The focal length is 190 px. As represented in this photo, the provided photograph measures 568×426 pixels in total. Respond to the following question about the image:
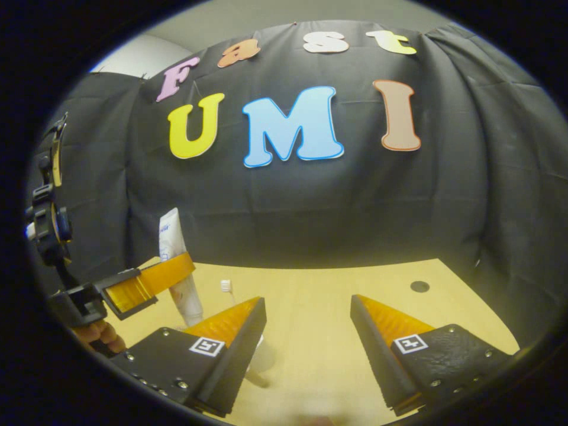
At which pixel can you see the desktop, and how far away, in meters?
(314,284), 0.454 meters

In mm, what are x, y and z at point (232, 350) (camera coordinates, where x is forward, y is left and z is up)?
(68, 29, -77)

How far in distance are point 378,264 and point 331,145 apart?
481 mm

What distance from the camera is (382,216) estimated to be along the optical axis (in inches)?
21.44

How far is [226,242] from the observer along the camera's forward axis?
0.72 m

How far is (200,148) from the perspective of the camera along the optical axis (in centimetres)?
68.3

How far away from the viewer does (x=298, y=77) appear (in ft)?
1.72

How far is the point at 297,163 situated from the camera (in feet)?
1.93

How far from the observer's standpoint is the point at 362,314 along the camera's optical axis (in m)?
0.10

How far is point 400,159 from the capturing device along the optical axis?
19.20 inches

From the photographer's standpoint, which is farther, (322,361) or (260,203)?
(260,203)

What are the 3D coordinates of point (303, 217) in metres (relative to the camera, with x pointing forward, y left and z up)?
(0.619, -0.063, -0.017)

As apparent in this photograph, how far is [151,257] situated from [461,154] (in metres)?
1.49

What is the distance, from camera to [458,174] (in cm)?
42.2

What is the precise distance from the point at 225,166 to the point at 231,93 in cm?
35.9

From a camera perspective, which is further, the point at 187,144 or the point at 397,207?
the point at 187,144

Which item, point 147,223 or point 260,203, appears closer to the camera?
point 260,203

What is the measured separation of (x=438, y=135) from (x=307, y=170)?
1.559 feet

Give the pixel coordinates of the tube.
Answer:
[170, 236]
